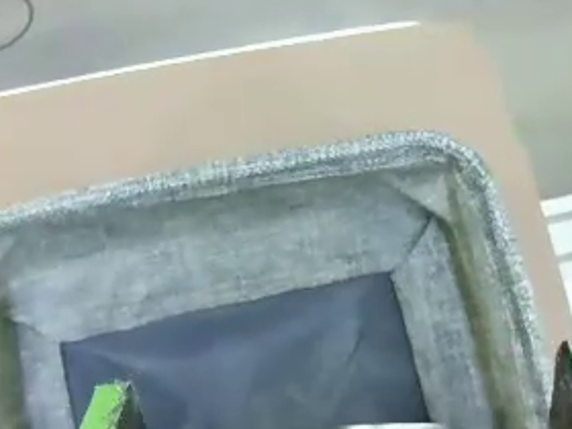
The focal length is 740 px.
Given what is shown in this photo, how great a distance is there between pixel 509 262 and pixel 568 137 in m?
1.20

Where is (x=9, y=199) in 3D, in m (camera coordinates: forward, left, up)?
(0.365, 0.143, 0.007)

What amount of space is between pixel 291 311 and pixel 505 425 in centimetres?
11.2

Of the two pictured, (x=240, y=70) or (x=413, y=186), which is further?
(x=240, y=70)

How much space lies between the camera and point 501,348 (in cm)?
27.5

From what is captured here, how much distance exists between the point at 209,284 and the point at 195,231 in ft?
0.11

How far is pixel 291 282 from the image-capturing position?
1.105 ft

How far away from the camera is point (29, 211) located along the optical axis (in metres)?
0.27

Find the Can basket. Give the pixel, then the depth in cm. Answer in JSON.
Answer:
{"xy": [227, 197], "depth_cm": 29.1}

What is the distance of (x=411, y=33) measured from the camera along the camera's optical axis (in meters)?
0.41

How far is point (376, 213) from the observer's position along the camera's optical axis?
31.1cm

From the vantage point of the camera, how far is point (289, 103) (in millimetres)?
394

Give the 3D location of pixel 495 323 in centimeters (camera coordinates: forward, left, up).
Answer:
(27.8, -8.1, -4.2)

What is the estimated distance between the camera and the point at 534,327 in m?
0.26

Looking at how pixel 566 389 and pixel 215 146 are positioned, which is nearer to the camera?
pixel 566 389

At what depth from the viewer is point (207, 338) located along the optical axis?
33.6cm

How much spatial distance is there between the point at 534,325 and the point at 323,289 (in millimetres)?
108

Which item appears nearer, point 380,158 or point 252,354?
point 380,158
